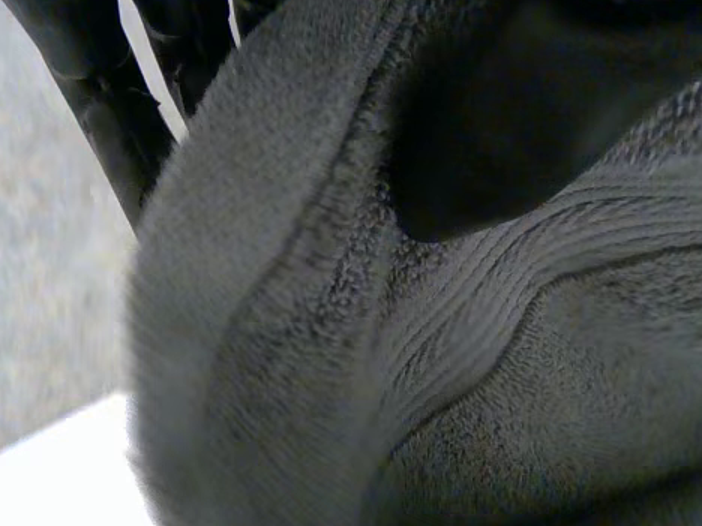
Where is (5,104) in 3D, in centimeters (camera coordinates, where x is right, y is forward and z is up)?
(-32.2, 54.5, 14.8)

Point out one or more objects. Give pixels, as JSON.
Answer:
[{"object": "towel", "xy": [474, 387]}]

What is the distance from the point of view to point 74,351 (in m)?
0.59

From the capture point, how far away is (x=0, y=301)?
21.82 inches

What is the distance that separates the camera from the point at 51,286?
0.57 m

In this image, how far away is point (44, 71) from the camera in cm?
55.9

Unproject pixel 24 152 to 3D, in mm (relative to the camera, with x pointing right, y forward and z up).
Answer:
(-309, 555, 105)

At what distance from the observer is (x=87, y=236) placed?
58.8 centimetres

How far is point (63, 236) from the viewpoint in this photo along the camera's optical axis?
57.7cm

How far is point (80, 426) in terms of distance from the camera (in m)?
0.56

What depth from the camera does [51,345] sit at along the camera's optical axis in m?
0.58
